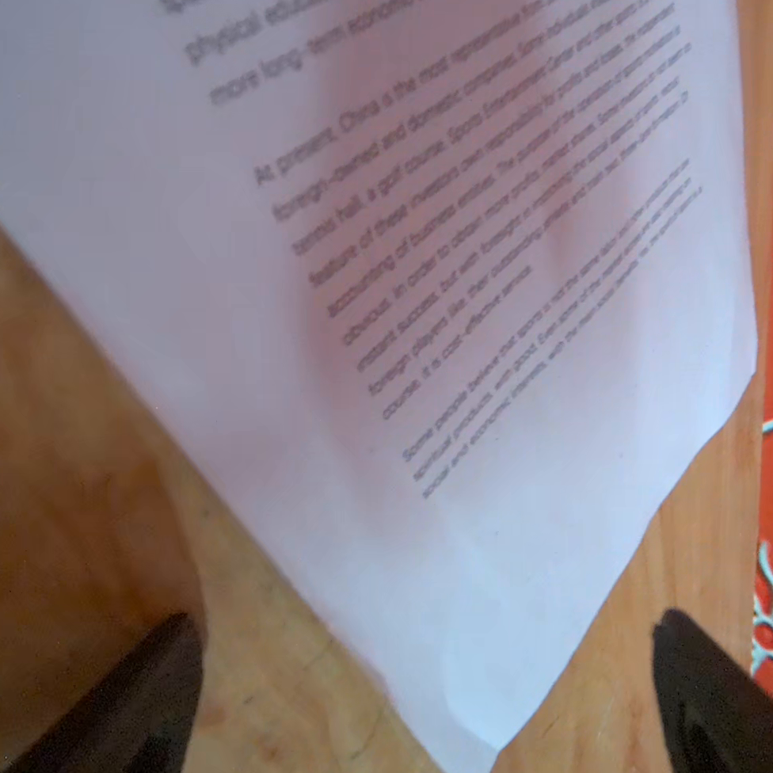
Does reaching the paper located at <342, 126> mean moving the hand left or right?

Should be left.

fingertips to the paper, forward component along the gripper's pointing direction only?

Still 0.043 meters.

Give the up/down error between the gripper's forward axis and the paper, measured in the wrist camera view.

Around 0.076 meters up, I think.

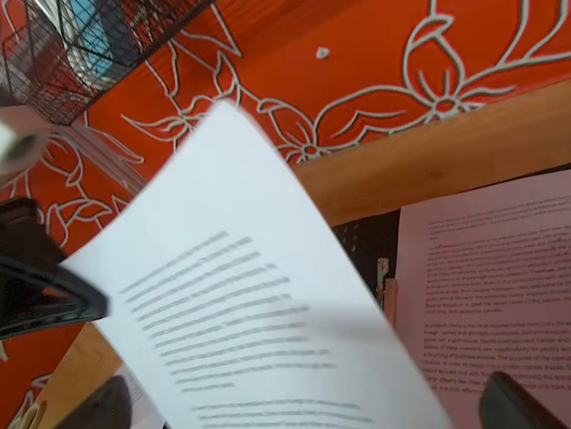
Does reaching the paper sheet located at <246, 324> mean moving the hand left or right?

Should be left.

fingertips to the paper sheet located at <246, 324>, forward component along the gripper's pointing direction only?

Still 0.072 meters.

